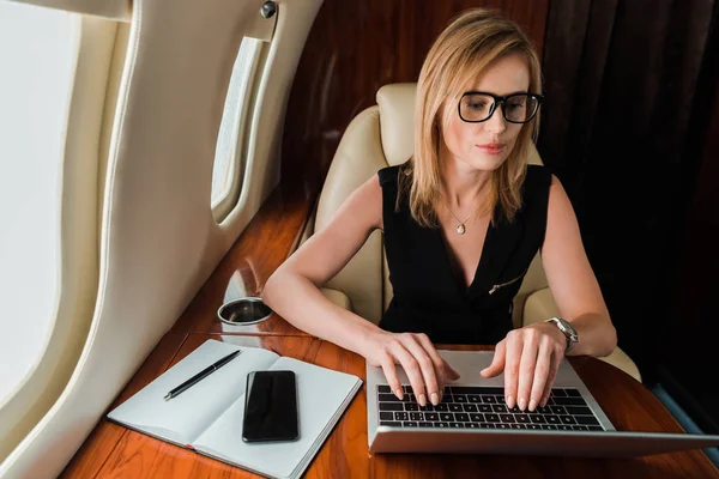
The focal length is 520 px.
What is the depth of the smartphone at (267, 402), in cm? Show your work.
Opposite edges: (270, 370), (270, 442)
Actual size across the line of sight ≈ 11.3 cm
Size in pixels = 442 - 370 = 72 px
Depth = focal length × actual size / size in pixels = 520 × 11.3 / 72 = 81.6 cm
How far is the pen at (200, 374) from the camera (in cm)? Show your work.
Opposite edges: (164, 399), (240, 350)
Actual size across the line of sight ≈ 15.7 cm
Size in pixels = √((240 - 164)² + (399 - 350)²) = 90 px
Depth = focal length × actual size / size in pixels = 520 × 15.7 / 90 = 90.7 cm
